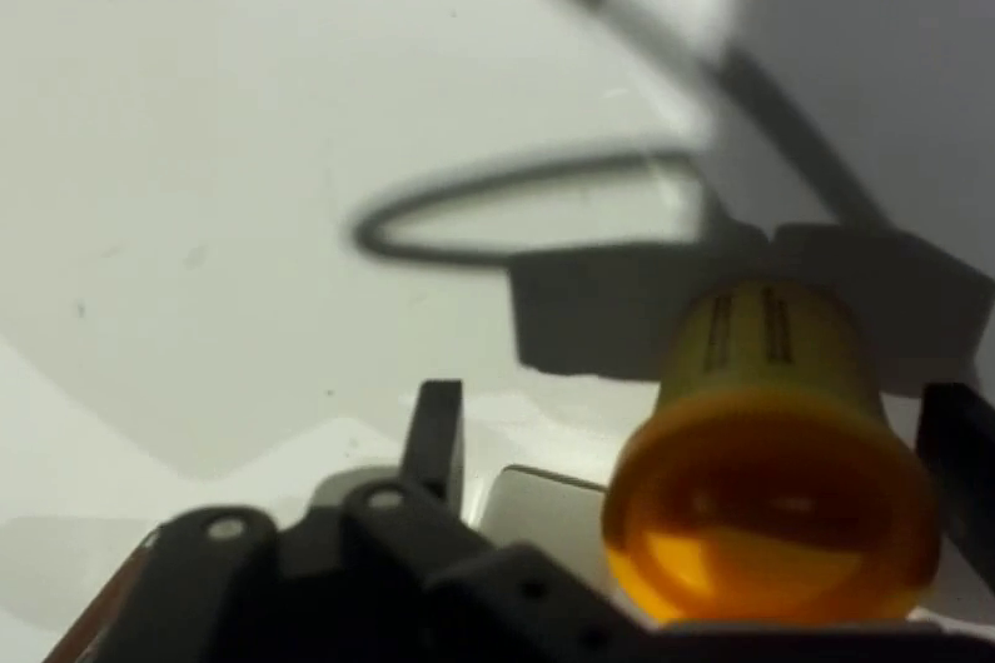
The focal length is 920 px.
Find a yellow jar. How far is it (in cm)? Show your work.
Pixel: (771, 455)
Edge pixels: (621, 452), (911, 452)
Size in the image = 911 - 621 = 290 px
Physical size ≈ 4.4 cm
Depth = focal length · physical size / size in the image = 920 · 4.4 / 290 = 14.0 cm
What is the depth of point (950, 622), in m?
0.21
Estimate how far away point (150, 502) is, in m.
0.26
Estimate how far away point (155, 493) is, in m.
0.26
